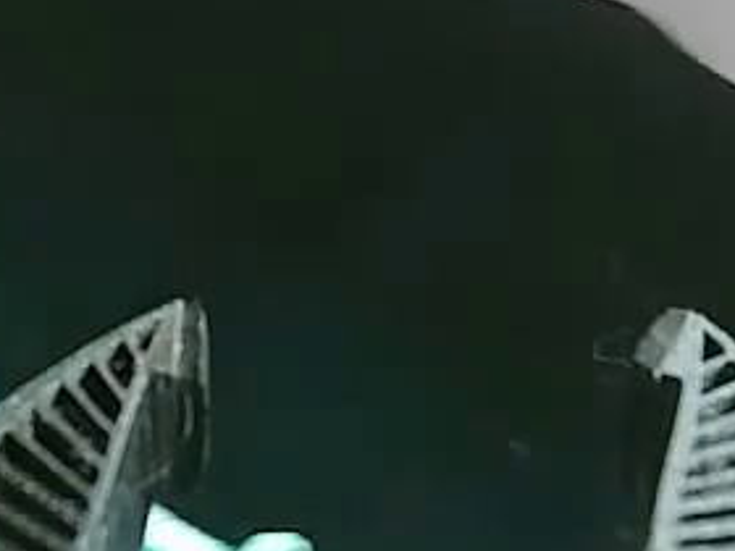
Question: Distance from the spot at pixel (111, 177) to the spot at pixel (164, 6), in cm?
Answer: 11.9

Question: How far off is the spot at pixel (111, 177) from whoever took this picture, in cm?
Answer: 51.3

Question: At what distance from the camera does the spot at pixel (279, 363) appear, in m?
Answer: 0.462

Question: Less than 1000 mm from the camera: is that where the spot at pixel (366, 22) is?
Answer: Yes

